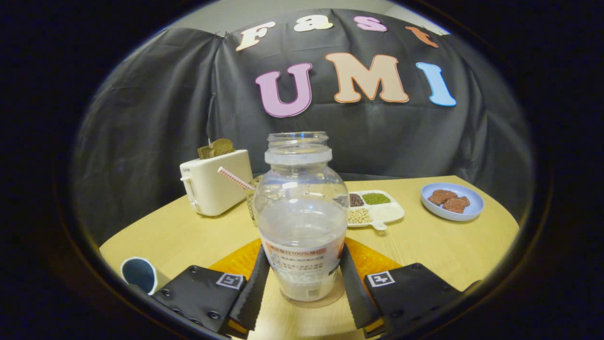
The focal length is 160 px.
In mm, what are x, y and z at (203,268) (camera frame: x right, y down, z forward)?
(-63, 69, 63)

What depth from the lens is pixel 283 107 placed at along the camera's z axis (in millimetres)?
697

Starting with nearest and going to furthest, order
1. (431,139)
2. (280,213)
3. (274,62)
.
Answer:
(280,213) → (431,139) → (274,62)

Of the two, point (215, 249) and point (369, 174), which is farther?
point (369, 174)

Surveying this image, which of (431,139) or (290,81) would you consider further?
(290,81)

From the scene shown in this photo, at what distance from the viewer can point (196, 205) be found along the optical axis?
32.5 cm

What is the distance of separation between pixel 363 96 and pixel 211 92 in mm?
929

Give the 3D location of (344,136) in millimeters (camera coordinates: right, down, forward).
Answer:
(178, -166, 637)

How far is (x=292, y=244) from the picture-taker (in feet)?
0.271

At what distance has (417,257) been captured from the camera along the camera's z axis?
0.482 feet

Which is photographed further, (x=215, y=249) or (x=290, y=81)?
(x=290, y=81)

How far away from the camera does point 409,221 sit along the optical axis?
0.230 m

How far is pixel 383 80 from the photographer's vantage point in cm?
50.1

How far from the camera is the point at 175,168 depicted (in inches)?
27.05

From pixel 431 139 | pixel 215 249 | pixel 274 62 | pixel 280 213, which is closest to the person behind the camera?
pixel 280 213

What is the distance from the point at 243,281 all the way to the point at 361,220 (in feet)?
0.770

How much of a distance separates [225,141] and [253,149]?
36.6 cm

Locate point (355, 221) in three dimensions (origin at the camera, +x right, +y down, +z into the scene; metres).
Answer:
(0.093, 0.102, 0.246)

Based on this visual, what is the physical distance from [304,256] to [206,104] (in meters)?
1.101

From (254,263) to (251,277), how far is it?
18mm

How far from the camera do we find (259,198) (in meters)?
0.094

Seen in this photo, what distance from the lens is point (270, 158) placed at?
9.2cm

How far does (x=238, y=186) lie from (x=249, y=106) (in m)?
0.574
